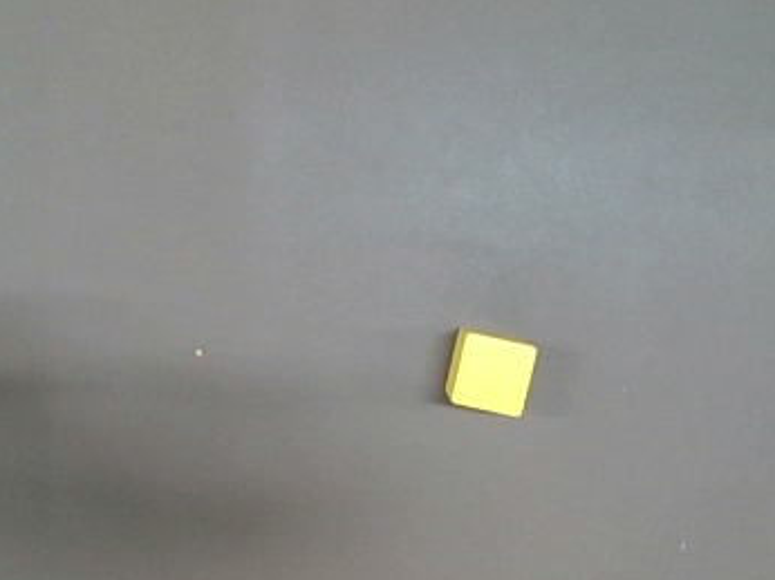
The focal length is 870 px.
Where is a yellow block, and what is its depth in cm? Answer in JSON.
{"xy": [491, 375], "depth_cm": 58.9}
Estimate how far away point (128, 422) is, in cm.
64.7
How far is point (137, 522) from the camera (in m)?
0.661
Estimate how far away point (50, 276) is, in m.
0.629
